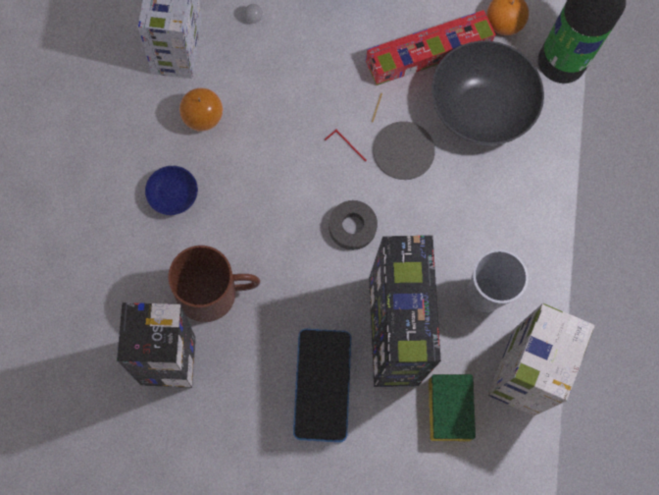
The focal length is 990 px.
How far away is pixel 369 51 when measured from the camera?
58.67 inches

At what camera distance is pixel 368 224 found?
4.714 feet

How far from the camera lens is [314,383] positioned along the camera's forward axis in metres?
1.380

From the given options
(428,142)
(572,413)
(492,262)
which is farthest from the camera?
(572,413)

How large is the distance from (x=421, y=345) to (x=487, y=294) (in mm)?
268

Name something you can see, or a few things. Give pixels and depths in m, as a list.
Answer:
- bowl (171,190): 1.454 m
- mug (206,283): 1.417 m
- phone (322,385): 1.380 m
- cup (496,280): 1.427 m

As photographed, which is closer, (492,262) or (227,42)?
(492,262)

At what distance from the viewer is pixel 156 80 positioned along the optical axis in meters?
1.506

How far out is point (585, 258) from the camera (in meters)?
2.254

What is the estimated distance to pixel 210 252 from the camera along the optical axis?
135.5 cm

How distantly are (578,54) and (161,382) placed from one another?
757 mm

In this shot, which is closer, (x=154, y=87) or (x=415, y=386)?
(x=415, y=386)

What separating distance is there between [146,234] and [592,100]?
1329 millimetres

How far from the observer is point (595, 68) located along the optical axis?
2.388 m

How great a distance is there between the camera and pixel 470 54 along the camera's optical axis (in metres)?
1.500

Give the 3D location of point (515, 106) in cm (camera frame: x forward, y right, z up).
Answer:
(150.8, 28.2, 21.4)

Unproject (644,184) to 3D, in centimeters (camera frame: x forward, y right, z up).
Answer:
(231.0, 73.2, 14.7)

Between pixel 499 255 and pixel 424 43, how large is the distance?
36.2cm
